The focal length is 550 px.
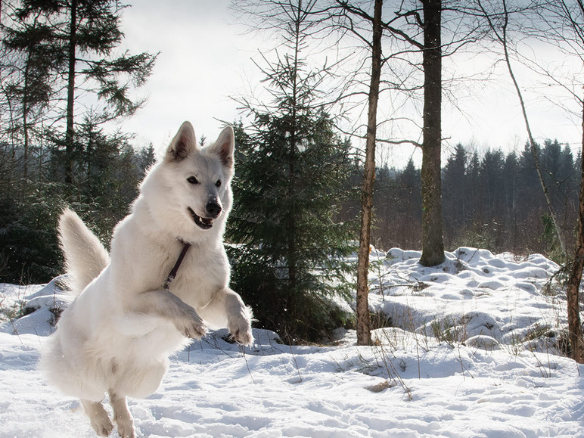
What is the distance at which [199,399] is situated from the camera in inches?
182

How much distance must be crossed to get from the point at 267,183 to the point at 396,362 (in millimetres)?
3581

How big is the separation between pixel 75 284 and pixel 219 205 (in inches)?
73.7

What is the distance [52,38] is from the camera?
627 inches

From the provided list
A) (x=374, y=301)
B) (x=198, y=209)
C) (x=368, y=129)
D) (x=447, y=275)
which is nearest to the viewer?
(x=198, y=209)

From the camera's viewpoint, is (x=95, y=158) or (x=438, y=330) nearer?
(x=438, y=330)

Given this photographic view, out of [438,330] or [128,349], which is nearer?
[128,349]

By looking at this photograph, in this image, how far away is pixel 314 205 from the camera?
826cm

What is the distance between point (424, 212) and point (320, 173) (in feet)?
18.9

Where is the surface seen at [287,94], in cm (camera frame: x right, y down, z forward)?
(-6, -182, 829)

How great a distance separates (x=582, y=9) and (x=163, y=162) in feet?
16.8

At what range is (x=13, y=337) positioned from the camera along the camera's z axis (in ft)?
22.0

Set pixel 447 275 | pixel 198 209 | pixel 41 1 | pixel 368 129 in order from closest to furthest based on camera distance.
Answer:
pixel 198 209, pixel 368 129, pixel 447 275, pixel 41 1

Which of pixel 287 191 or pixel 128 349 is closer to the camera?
pixel 128 349

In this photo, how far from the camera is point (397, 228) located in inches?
1162

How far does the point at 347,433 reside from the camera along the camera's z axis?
3793 millimetres

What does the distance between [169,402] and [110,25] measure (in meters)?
14.4

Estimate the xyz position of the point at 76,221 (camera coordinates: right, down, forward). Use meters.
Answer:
(-1.65, 0.02, 4.28)

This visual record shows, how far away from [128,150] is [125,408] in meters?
13.4

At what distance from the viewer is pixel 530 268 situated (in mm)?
14219

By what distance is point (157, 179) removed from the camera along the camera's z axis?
3.56 metres

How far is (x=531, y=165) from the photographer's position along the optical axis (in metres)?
50.7

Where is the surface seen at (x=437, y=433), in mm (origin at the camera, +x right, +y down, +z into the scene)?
(1019, 1503, 3757)
